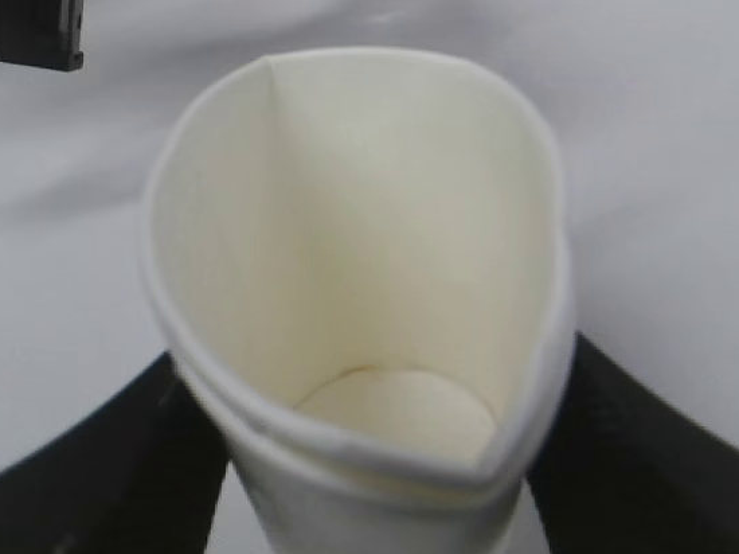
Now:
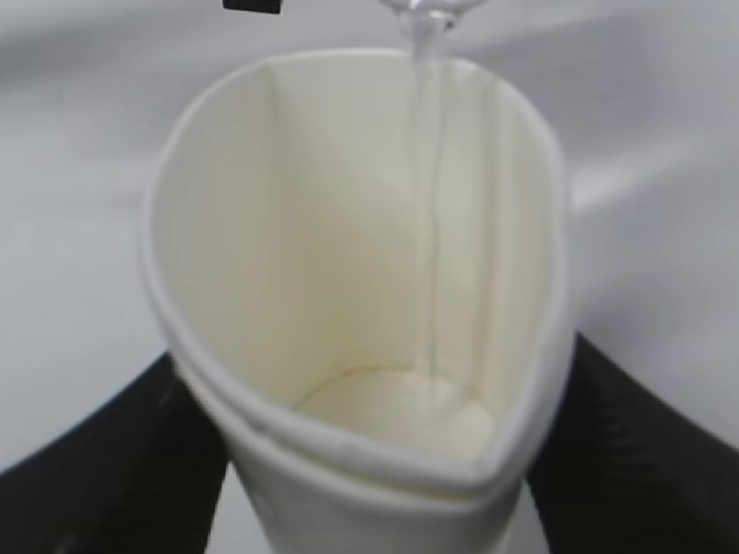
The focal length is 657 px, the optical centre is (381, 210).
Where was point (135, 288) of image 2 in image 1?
[32, 277]
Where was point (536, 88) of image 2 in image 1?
[439, 29]
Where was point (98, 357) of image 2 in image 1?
out of view
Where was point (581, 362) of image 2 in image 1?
on the gripper
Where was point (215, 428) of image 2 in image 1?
on the gripper
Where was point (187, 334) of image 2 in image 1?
on the gripper
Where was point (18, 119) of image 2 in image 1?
out of view
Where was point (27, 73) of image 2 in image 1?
out of view
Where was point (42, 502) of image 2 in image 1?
on the gripper
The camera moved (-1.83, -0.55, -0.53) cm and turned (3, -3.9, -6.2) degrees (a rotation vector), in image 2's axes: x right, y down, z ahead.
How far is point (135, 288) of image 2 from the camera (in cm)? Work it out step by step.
In image 1: (32, 277)
Lens distortion: small
With the camera's turn undone = (32, 277) rotated by (-3, 3.9, 6.2) degrees = (79, 274)
Disparity in x = 79 - 135 = -56 px
Pixels from centre = 79 - 381 = -302 px
Depth = (focal length * move right - pixels from centre * move ahead) / disparity = (657 * (-1.83) - (-302) * (-0.53)) / (-56) = (-1202.31 - 160.06) / (-56) = -1362.37 / (-56) = 24.3 cm
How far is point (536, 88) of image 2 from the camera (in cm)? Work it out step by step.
In image 1: (439, 29)
Lens distortion: small
With the camera's turn undone = (439, 29) rotated by (-3, 3.9, 6.2) degrees = (501, 74)
Disparity in x = 501 - 536 = -35 px
Pixels from centre = 501 - 381 = 120 px
Depth = (focal length * move right - pixels from centre * move ahead) / disparity = (657 * (-1.83) - 120 * (-0.53)) / (-35) = (-1202.31 - (-63.6)) / (-35) = -1138.71 / (-35) = 32.5 cm
